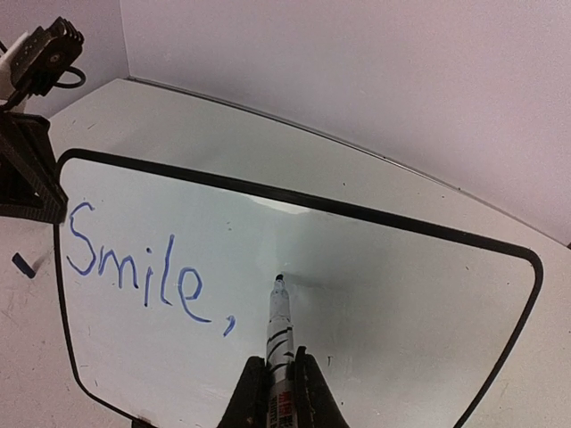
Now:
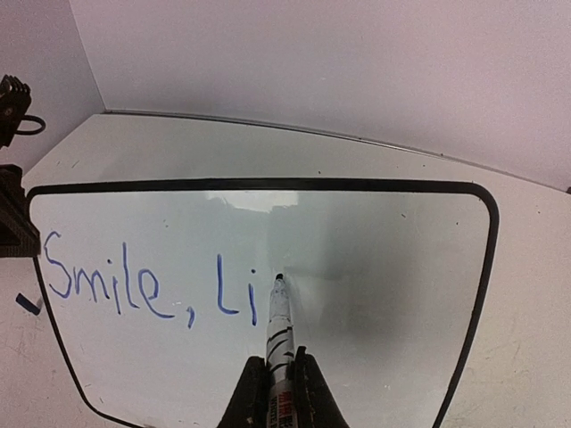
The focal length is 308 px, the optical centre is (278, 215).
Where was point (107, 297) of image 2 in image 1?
[135, 286]
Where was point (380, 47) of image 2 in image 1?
[425, 74]
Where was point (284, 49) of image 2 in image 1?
[329, 54]
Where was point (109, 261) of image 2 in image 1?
[148, 250]
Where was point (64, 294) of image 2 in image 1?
[83, 271]
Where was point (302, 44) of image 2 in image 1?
[348, 53]
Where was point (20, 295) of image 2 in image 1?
[17, 255]
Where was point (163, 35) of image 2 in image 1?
[208, 13]
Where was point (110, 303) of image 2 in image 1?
[137, 293]
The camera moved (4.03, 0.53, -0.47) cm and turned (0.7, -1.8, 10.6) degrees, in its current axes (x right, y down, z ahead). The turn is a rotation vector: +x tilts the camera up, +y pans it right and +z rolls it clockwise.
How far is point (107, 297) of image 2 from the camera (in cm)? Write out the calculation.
Match in image 1: (135, 286)
Lens distortion: too large to triangulate
Estimated depth ≈ 17.4 cm
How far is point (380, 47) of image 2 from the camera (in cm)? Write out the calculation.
Match in image 1: (425, 74)
Lens distortion: too large to triangulate
Estimated depth ≈ 41.4 cm
